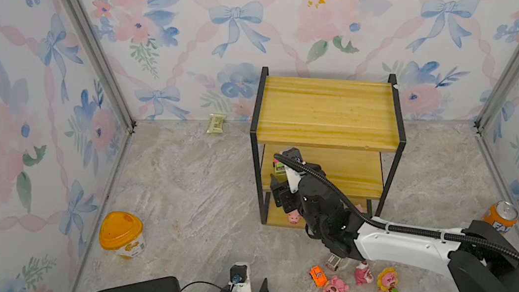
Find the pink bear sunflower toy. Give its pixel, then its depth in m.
(388, 280), 0.847 m
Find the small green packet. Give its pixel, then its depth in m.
(215, 125), 1.199 m
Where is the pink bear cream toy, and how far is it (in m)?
(363, 274), 0.862 m
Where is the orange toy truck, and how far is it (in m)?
(316, 273), 0.884 m
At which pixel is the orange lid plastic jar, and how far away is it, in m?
(121, 232), 0.854 m
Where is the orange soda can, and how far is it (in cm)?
(502, 215), 88.3 cm
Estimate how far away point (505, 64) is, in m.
1.08
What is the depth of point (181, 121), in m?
1.24
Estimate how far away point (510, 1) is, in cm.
93.9
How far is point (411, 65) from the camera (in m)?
1.09
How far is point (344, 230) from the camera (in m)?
0.66
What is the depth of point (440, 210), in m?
1.02
